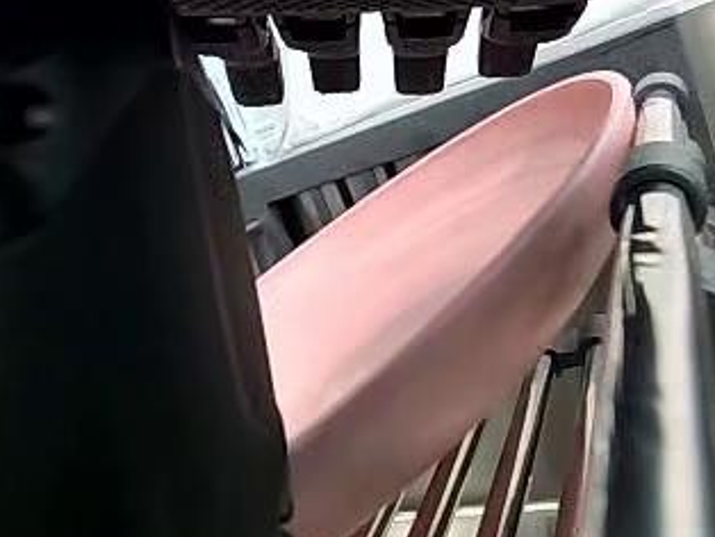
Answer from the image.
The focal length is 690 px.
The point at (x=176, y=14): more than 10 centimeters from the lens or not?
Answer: No.
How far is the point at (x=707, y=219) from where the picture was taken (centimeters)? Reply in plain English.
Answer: The point at (x=707, y=219) lies at roughly 10.1 centimeters from the camera.
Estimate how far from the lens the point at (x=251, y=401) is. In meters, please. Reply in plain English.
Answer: The point at (x=251, y=401) appears at a camera distance of 0.069 meters.
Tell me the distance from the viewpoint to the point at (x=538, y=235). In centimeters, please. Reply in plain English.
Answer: The camera sees the point at (x=538, y=235) at a depth of 11.1 centimeters.
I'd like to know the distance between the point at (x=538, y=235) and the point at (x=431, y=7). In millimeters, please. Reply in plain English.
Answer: The 3D distance between the point at (x=538, y=235) and the point at (x=431, y=7) comes to 45 millimeters.
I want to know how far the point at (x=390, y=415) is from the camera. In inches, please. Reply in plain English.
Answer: The distance from the camera to the point at (x=390, y=415) is 3.9 inches.
